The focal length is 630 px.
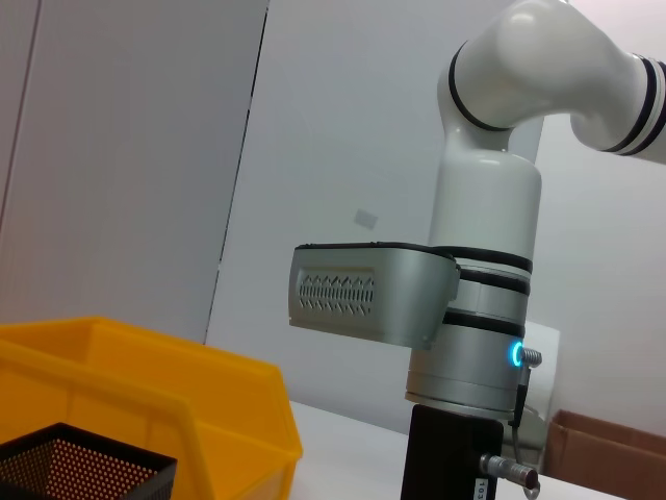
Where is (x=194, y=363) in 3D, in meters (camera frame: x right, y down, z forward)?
(-0.109, 0.091, 0.527)

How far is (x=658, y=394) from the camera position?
2011 millimetres

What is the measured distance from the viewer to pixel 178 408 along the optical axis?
385 millimetres

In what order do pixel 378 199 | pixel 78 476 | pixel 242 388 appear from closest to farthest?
pixel 78 476
pixel 242 388
pixel 378 199

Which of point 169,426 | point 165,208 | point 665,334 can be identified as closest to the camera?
point 169,426

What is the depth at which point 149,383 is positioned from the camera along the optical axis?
53.7 cm

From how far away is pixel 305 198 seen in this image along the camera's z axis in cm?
89.1

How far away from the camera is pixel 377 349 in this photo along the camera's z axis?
863 mm

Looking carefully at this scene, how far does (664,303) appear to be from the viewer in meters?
2.019

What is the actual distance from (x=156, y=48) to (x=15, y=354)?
1.256ft

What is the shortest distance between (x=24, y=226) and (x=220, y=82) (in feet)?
1.169

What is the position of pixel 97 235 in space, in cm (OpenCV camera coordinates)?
(-23.1, -1.7, 64.4)

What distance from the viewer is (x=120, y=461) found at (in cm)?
32.7

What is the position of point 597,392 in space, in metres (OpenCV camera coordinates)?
(0.878, 0.450, 2.069)

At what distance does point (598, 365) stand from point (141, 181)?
5.928 feet

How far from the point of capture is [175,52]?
0.714 m

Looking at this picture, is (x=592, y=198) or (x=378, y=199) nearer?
(x=378, y=199)

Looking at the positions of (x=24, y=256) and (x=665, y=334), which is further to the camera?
(x=665, y=334)

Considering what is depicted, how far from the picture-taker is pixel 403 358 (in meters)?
0.854

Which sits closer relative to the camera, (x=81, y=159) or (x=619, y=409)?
(x=81, y=159)

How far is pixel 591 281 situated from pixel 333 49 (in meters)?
1.506

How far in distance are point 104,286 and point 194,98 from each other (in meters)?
0.253

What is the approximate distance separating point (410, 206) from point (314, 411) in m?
0.299
